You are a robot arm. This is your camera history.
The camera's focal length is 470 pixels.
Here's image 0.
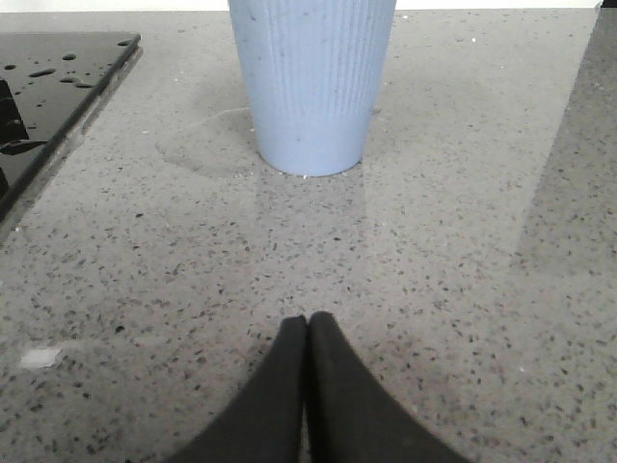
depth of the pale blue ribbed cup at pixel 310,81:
20.2 cm
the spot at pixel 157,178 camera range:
23.6 cm
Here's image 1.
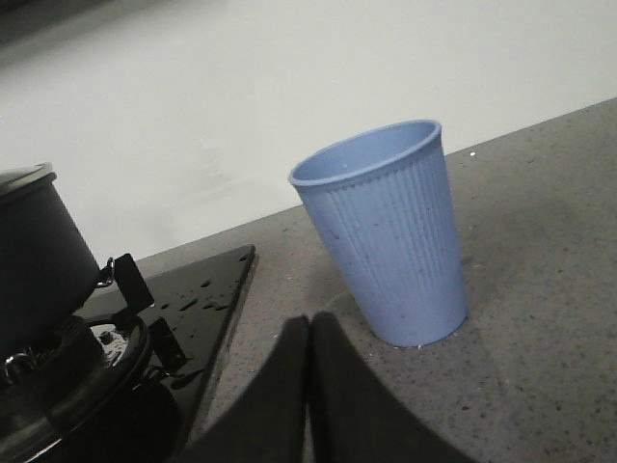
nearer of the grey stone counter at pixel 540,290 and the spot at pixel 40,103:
the grey stone counter at pixel 540,290
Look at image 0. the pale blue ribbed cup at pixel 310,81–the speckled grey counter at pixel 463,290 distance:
10.6 cm
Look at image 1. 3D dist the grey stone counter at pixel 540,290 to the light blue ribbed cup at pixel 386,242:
10.2 cm
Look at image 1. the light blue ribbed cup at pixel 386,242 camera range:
22.4 cm
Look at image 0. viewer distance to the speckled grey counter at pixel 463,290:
17.5 cm
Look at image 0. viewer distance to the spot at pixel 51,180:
23.4 cm
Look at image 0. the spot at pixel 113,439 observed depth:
12.9 cm
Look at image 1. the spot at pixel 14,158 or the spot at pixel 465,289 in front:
the spot at pixel 465,289
